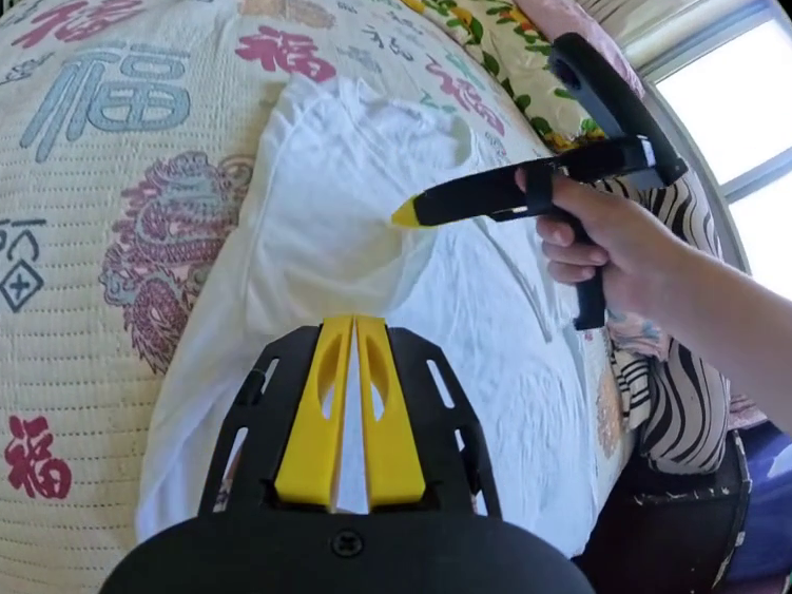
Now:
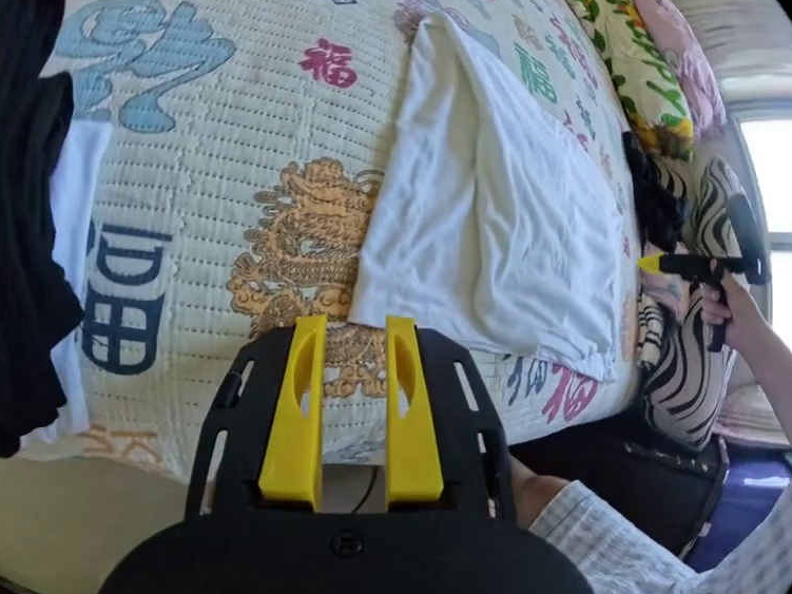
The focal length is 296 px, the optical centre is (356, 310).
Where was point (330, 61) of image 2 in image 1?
[34, 458]
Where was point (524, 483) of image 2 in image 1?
out of view
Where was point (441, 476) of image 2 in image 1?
on the gripper
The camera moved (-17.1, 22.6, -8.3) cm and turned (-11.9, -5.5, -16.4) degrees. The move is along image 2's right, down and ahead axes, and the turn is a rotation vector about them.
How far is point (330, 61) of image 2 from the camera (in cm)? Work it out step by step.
In image 1: (34, 458)
Lens distortion: too large to triangulate
Depth ~ 20.6 cm
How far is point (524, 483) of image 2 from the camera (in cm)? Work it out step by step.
In image 1: out of view, so can't triangulate
Depth ~ 49.8 cm
